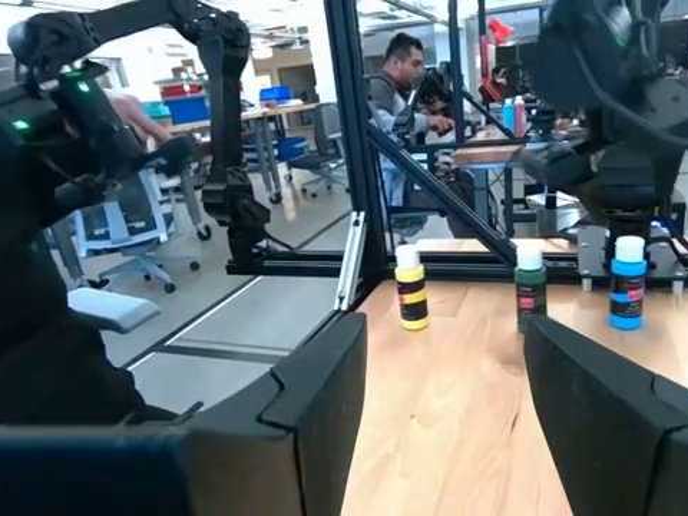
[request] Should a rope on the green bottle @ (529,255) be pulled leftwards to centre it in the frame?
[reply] yes
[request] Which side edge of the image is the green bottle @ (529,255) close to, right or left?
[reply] right
